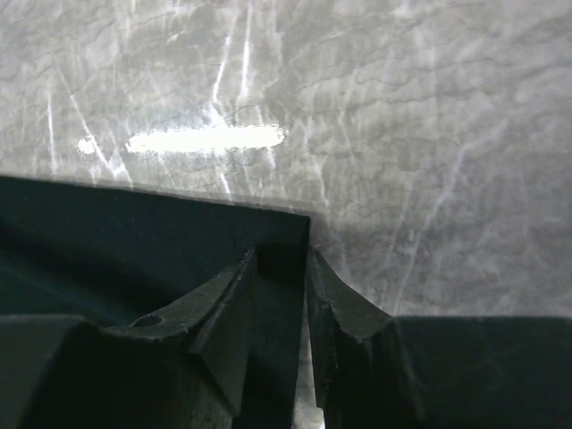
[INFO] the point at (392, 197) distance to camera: 5 inches
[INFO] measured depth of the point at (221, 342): 3 inches
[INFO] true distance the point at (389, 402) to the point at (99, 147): 7 inches
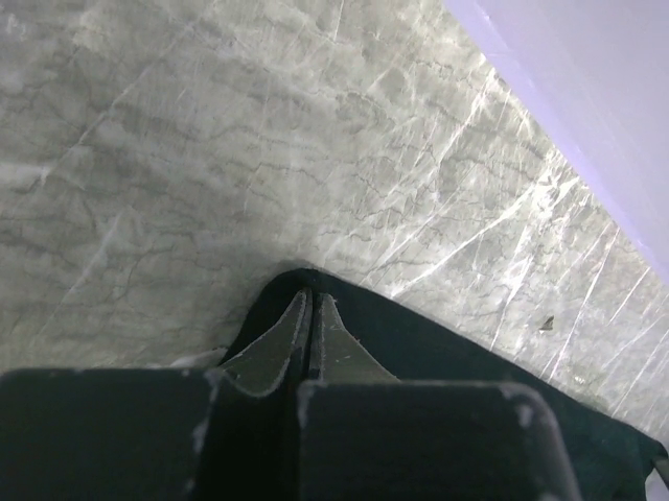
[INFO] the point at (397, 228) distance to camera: 7 inches
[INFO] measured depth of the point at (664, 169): 8 inches
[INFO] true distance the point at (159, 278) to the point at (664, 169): 10 inches
